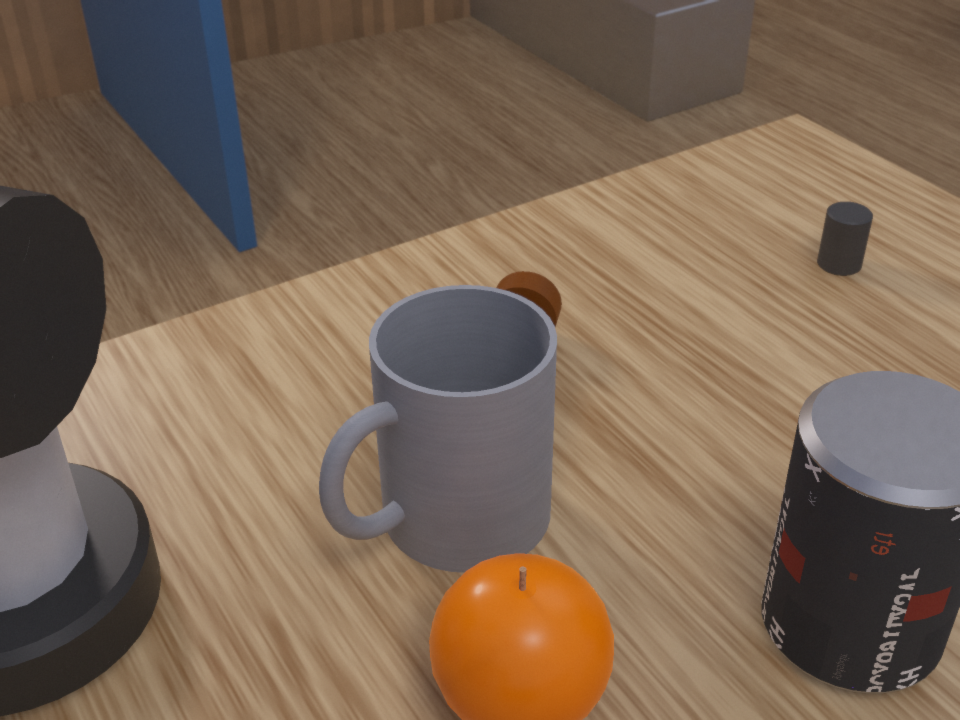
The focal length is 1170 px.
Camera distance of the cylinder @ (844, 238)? 686 mm.
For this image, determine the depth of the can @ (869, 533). 412 mm.
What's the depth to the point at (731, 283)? 697 mm.
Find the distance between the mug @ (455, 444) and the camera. 472 mm.
